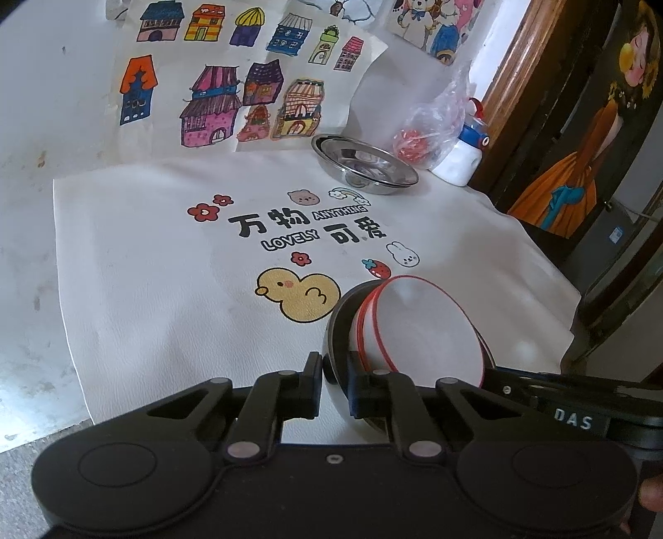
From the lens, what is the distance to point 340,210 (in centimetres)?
36.2

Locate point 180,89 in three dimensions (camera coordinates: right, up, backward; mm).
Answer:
(-175, 225, -268)

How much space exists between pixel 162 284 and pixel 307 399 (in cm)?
16.4

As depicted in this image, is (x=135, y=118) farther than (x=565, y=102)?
No

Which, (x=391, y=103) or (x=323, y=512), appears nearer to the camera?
(x=323, y=512)

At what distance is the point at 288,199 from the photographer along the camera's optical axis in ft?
1.119

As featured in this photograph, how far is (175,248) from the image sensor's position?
23.2 cm

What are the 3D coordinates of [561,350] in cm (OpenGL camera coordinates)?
(30.3, -8.6, -32.7)

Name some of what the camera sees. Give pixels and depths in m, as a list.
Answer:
- blue cap (474, 134): 0.526 m
- steel bowl (337, 327): 0.166 m
- white printed mat (165, 256): 0.222 m

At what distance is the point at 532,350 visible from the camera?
0.306 m

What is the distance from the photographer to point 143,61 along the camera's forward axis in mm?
211

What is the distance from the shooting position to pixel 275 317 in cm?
22.3

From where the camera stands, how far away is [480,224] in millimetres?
504

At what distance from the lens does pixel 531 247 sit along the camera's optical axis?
0.543 metres

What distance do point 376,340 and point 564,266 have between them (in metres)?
1.779

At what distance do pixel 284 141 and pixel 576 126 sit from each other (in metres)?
0.947

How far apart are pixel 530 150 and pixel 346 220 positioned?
2.485 feet

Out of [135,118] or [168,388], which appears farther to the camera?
[135,118]
